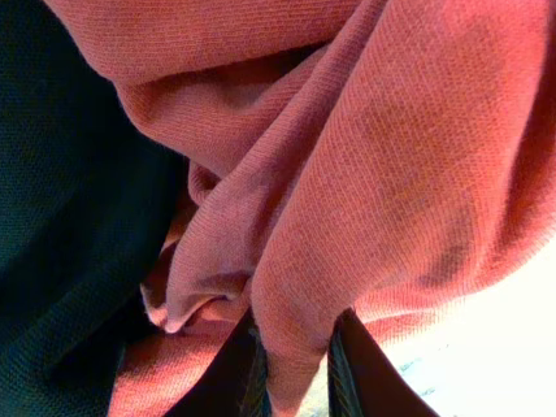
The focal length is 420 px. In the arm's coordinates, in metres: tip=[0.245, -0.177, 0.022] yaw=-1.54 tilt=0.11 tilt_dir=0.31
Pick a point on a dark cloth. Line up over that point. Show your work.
Dark cloth: at (30, 185)
Where the gripper would land: (295, 336)
Error right in the image ≈ -0.069 m
Error up in the image ≈ 0.027 m
Image right, in the arm's axes = (cos(yaw), sin(yaw)) = (cos(-1.54), sin(-1.54)) = (0.031, -1.000)
Image up, in the arm's axes = (-sin(yaw), cos(yaw)) = (1.000, 0.031)
Move = error right * image right + error up * image up = -0.069 * (0.031, -1.000) + 0.027 * (1.000, 0.031) = (0.025, 0.070) m
New position = tip + move = (0.245, -0.177) + (0.025, 0.070) = (0.270, -0.107) m
Distance to move = sqrt(0.025^2 + 0.070^2) = 0.074 m
Already lined up (within 0.02 m)? 0.074 >= 0.02, so no
